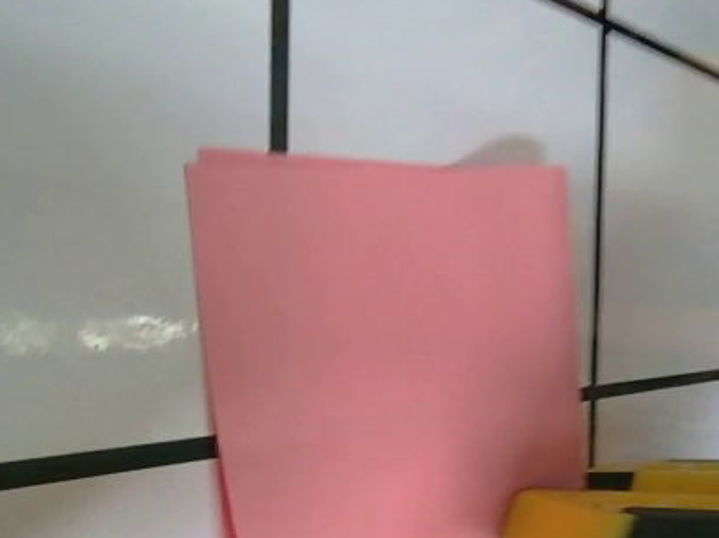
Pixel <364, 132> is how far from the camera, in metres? That's 0.14 metres.
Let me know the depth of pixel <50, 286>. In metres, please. It's 0.10 metres away.
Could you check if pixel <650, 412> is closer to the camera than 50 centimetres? yes
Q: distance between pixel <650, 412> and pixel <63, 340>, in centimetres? That's roughly 17 centimetres.
